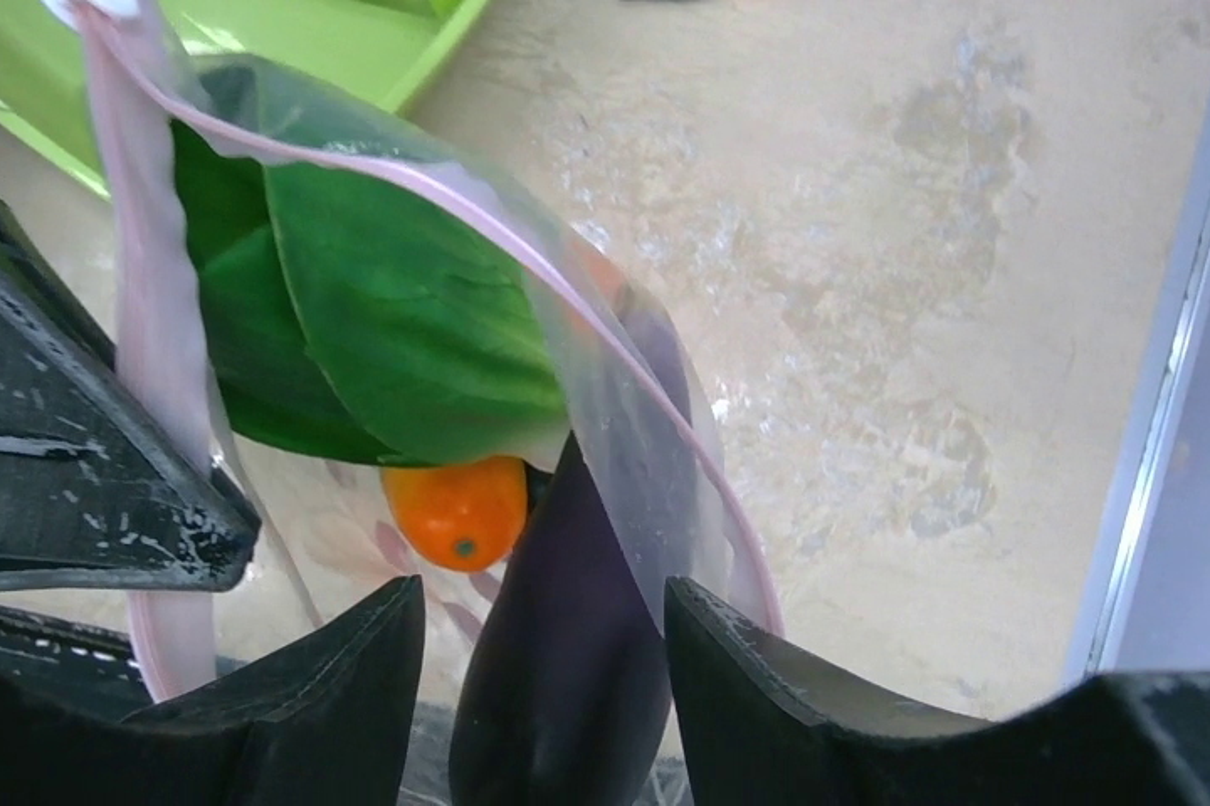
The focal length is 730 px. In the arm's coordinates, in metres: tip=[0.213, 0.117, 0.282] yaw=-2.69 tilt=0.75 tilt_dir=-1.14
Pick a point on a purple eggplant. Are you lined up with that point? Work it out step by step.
Purple eggplant: pixel (563, 706)
Where the gripper would land if lowered straight down: (542, 588)
Gap right in the image ≈ 0.004 m
Gap up in the image ≈ -0.021 m
Image right, in the arm's axes = (cos(yaw), sin(yaw)) = (cos(-2.69), sin(-2.69)) = (-0.900, -0.436)
Image up, in the arm's axes = (-sin(yaw), cos(yaw)) = (0.436, -0.900)
Move = gap right · image right + gap up · image up = 0.004 · (-0.900, -0.436) + (-0.021) · (0.436, -0.900) = (-0.013, 0.017) m
Goal = tip + move = (0.213, 0.117) + (-0.013, 0.017) = (0.200, 0.134) m
Length of the move = √((-0.013)² + 0.017²) = 0.021 m
Lined up (within 0.02 m)? 0.021 ≥ 0.02, so no
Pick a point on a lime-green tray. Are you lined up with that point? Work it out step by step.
Lime-green tray: pixel (375, 46)
Where the gripper would land if lowered straight down: (542, 588)
Gap right in the image ≈ -0.087 m
Gap up in the image ≈ 0.246 m
Image right, in the arm's axes = (cos(yaw), sin(yaw)) = (cos(-2.69), sin(-2.69)) = (-0.900, -0.436)
Image up, in the arm's axes = (-sin(yaw), cos(yaw)) = (0.436, -0.900)
Move = gap right · image right + gap up · image up = -0.087 · (-0.900, -0.436) + 0.246 · (0.436, -0.900) = (0.186, -0.183) m
Goal = tip + move = (0.213, 0.117) + (0.186, -0.183) = (0.399, -0.066) m
Length of the move = √(0.186² + (-0.183)²) = 0.261 m
Lined up (within 0.02 m)? 0.261 ≥ 0.02, so no
